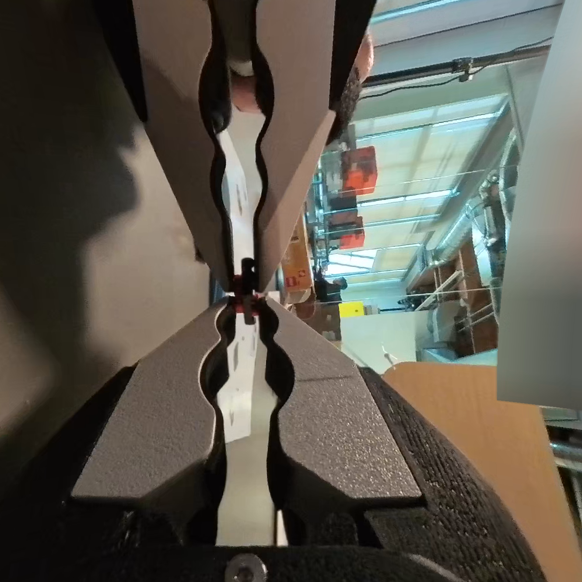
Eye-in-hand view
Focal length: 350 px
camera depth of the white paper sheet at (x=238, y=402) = 27.3 cm
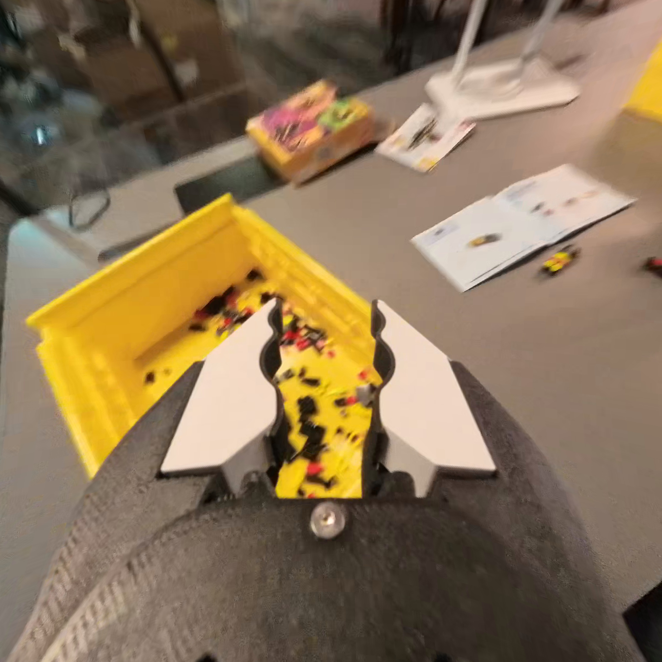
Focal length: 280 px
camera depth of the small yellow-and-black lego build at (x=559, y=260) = 32.3 cm
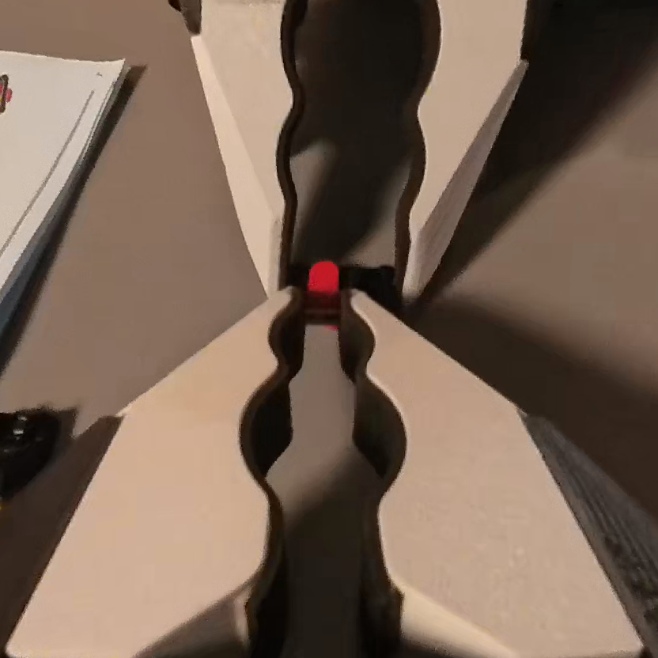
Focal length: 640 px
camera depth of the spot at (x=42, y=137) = 20.5 cm
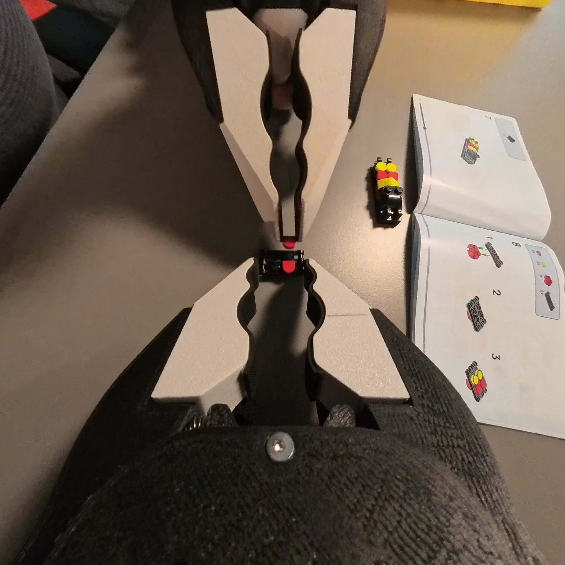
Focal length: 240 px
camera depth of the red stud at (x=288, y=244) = 13.9 cm
